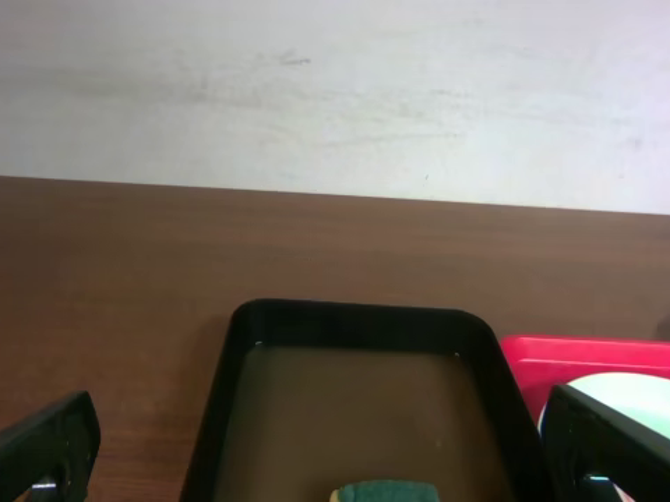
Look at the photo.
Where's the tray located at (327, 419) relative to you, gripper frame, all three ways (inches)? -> The fingertips need to go 0.0 inches to the right, 5.9 inches down and 5.6 inches forward.
